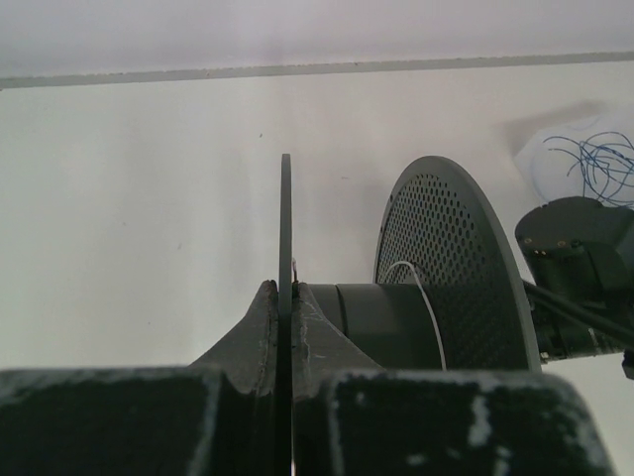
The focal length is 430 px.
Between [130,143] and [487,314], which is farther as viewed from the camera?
[130,143]

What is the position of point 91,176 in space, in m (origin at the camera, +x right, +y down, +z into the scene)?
(-0.279, -0.076, 0.508)

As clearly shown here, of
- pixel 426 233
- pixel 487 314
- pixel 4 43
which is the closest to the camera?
pixel 487 314

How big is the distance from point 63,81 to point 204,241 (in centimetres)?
32.3

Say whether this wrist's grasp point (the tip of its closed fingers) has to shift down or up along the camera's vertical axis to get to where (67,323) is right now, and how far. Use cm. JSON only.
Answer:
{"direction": "down", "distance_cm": 7.3}

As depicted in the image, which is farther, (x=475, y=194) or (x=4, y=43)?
(x=4, y=43)

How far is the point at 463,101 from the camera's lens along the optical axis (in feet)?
2.067

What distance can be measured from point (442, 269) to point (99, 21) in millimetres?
556

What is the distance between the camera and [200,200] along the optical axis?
512mm

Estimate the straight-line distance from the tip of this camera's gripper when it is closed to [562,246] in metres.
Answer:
0.208

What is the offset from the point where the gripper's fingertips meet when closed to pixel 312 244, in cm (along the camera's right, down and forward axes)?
(0.5, -1.1, 35.7)

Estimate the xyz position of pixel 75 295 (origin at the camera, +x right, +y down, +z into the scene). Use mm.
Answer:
(-264, 62, 447)

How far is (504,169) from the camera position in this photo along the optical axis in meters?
0.587

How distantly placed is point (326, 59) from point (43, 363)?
539 millimetres

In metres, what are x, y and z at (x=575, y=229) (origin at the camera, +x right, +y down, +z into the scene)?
(0.164, -0.005, 0.279)

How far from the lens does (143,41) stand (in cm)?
55.5

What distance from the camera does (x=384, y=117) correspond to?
0.601 m

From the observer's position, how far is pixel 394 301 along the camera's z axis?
175mm

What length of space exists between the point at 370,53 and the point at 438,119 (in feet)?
0.475

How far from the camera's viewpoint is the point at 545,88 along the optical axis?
66.0 centimetres

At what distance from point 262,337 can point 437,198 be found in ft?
0.354

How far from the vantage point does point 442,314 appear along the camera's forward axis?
0.543ft

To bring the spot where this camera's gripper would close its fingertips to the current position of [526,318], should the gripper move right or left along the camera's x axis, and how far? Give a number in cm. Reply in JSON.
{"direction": "right", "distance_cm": 7.0}

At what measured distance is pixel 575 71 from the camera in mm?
682

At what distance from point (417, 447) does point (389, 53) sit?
690mm

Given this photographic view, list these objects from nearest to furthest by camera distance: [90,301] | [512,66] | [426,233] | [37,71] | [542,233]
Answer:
[426,233] < [542,233] < [90,301] < [37,71] < [512,66]

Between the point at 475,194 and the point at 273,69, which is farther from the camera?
the point at 273,69
